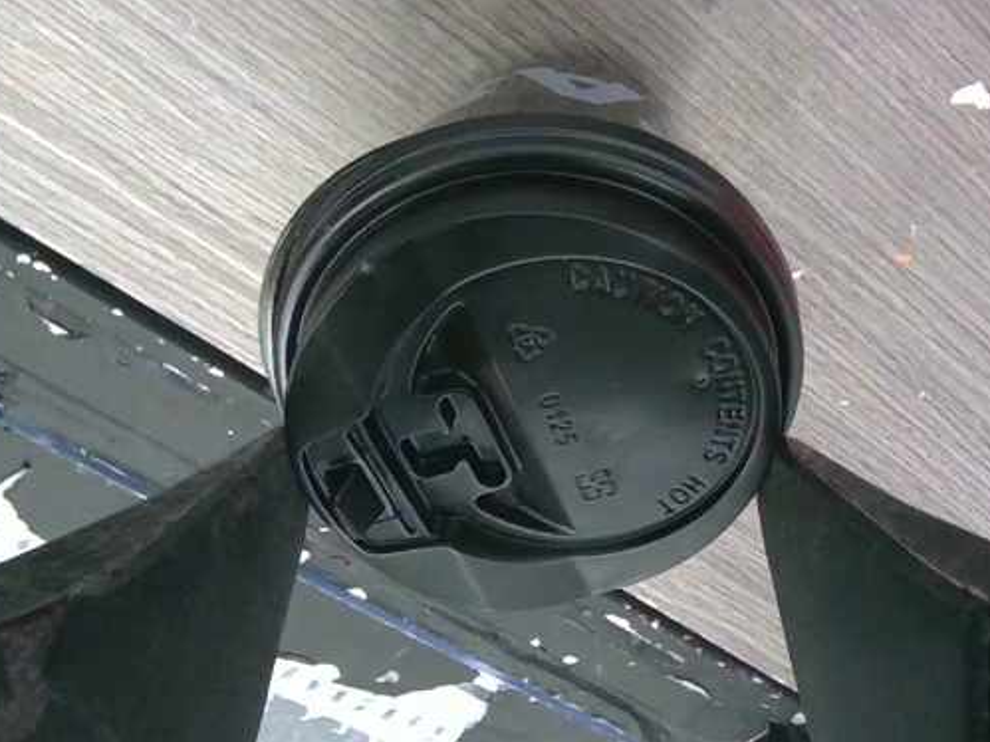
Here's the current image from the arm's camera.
the round black plastic lid how wide
A: 23.0 centimetres
B: 8.0 centimetres
C: 13.6 centimetres
D: 4.7 centimetres
B
In this picture, how far from the camera is the round black plastic lid?
A: 7.0 centimetres
B: 12.4 centimetres
B
